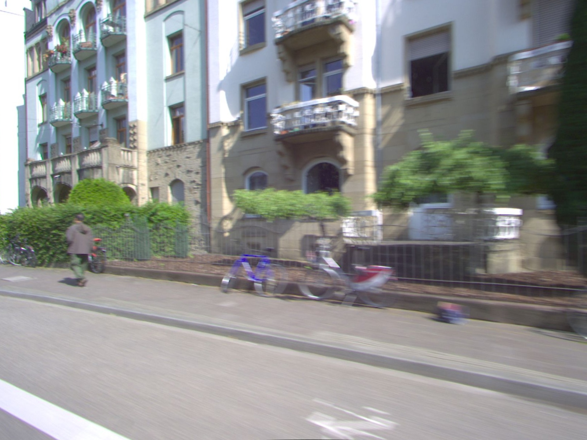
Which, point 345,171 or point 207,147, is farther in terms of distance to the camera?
point 207,147

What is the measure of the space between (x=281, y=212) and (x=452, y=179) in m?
4.19

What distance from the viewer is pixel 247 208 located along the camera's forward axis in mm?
9455

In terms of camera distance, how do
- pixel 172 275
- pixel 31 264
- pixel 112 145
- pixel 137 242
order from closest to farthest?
1. pixel 172 275
2. pixel 137 242
3. pixel 31 264
4. pixel 112 145

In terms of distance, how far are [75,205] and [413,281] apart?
11564 millimetres

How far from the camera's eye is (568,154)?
499 centimetres

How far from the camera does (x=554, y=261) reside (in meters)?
9.09

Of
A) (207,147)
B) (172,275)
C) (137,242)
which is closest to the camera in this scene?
(172,275)

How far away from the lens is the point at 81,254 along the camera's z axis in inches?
349

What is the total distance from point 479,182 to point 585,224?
5.10 ft

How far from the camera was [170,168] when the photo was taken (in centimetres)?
1888

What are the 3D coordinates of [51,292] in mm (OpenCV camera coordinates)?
(-5337, 1555, 8200)

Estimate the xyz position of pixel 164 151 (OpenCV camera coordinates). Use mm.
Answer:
(-6673, -3428, 19112)

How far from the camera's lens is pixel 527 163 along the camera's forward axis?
5.61m

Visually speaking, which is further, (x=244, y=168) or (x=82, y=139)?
(x=82, y=139)

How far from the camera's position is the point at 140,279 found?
9588 mm

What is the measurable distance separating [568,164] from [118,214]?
13.1 meters

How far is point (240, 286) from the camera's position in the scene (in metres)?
7.80

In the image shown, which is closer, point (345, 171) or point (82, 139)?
point (345, 171)

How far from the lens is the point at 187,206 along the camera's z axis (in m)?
15.7

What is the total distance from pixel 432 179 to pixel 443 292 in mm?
1871

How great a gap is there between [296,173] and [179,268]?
6077 millimetres

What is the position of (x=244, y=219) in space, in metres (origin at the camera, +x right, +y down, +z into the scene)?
(-2.14, -0.04, 15.95)
